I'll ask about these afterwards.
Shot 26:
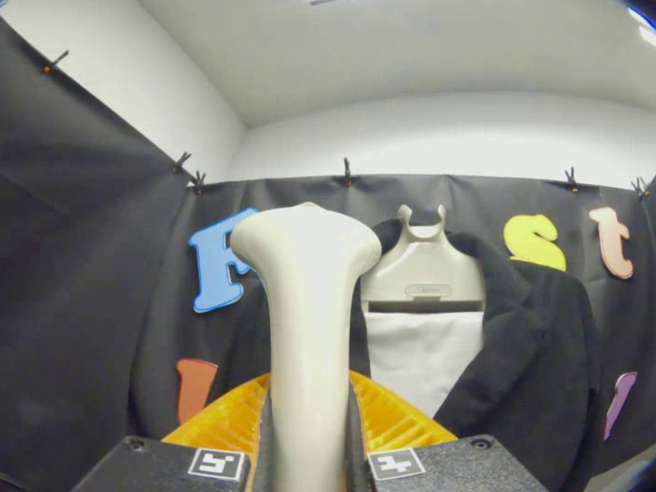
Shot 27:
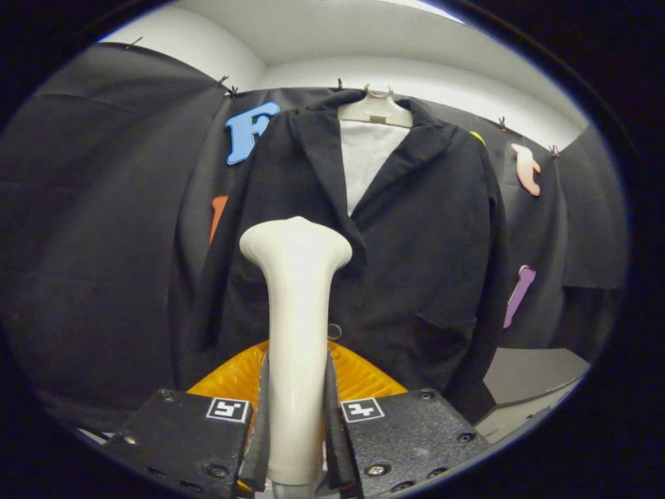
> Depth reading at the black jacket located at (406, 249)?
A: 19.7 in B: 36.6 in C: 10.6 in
C
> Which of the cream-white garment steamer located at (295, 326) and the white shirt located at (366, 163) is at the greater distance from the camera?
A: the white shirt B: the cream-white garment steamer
A
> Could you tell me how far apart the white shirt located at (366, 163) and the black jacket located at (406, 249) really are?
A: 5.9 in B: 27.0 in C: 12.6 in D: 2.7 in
A
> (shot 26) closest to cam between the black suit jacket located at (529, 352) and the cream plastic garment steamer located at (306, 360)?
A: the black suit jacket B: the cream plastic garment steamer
B
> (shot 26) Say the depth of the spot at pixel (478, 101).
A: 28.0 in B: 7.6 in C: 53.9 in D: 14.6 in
C
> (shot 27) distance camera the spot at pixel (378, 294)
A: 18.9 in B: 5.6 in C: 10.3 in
C
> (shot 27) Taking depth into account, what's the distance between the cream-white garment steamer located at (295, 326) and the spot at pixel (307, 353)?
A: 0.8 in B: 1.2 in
A
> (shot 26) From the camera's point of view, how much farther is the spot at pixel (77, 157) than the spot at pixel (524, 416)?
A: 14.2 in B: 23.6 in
A
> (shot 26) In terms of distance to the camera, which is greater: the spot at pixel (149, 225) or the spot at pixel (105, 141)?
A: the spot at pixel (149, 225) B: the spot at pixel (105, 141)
A
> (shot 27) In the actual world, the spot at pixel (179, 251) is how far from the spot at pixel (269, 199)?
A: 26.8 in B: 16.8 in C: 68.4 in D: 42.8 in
A
